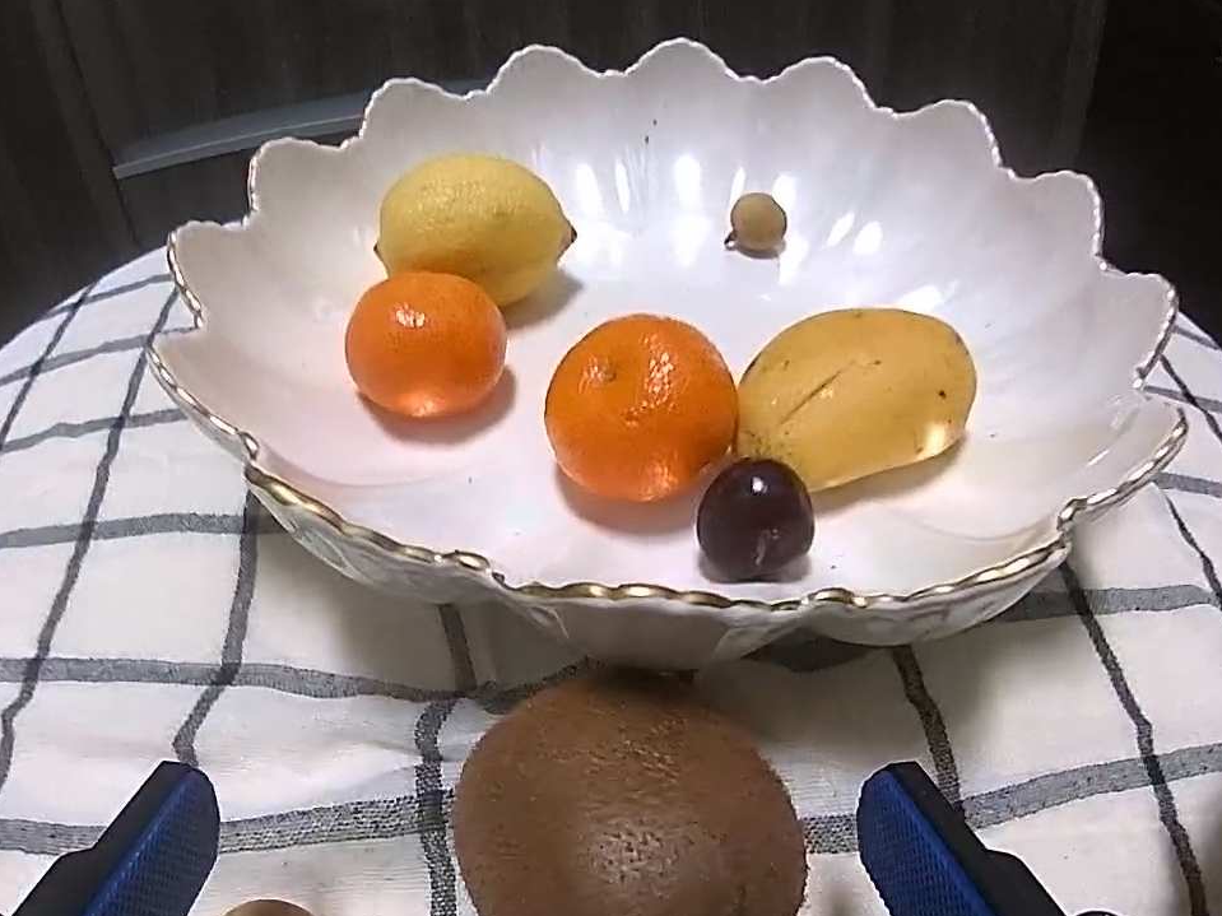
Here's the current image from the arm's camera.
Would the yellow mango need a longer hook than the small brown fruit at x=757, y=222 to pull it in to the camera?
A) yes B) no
B) no
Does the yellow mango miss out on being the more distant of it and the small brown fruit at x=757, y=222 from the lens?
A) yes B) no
A) yes
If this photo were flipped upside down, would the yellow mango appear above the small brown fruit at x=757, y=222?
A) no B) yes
B) yes
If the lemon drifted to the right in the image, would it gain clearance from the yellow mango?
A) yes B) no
B) no
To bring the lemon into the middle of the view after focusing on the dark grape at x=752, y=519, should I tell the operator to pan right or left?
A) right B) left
B) left
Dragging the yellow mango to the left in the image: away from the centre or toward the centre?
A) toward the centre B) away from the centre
A) toward the centre
